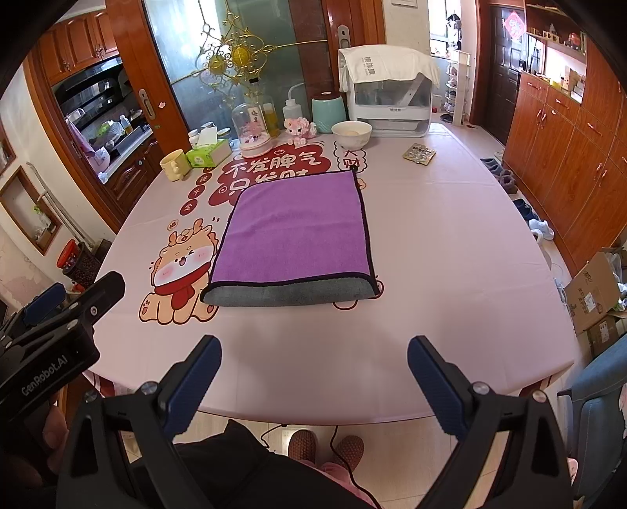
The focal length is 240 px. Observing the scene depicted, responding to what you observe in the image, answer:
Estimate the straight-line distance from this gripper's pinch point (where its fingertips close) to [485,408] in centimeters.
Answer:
9.4

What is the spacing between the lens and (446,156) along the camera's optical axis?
22.19 inches

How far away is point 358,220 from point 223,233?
0.282 meters

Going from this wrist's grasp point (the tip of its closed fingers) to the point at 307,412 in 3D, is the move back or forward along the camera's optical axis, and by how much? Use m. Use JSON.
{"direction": "forward", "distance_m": 0.150}

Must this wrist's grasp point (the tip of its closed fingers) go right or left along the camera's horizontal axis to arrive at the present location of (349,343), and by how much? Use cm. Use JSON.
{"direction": "right", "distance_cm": 4.9}

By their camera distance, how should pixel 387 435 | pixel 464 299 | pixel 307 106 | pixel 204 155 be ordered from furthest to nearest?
pixel 387 435
pixel 307 106
pixel 204 155
pixel 464 299

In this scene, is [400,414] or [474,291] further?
[474,291]

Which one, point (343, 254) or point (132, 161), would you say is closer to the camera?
point (343, 254)

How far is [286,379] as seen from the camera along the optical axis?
1.017 feet

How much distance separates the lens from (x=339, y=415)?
0.272m

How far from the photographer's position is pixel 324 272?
15.59 inches

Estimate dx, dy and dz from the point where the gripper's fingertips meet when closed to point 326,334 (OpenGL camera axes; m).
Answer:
(0.016, -0.058, -0.210)

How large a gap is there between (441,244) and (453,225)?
6.7 centimetres

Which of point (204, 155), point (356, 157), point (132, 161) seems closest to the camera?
point (356, 157)

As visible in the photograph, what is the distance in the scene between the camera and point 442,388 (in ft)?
0.249

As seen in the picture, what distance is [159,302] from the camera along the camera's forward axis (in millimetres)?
413

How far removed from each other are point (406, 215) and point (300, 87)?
61.3 cm

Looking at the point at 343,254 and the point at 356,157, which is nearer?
the point at 343,254

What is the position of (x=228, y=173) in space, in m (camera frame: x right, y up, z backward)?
(-0.259, 0.290, -0.647)

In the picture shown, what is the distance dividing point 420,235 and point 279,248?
0.265 m

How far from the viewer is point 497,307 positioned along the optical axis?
1.017 feet

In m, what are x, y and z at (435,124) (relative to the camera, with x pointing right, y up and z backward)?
(0.459, 0.548, -0.699)

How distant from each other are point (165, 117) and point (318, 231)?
871 millimetres

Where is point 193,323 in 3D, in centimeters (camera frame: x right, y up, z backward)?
(-21.3, -9.5, -37.7)

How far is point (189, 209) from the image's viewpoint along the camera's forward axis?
1.888ft

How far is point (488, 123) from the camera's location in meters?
2.104

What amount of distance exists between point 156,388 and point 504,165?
8.536ft
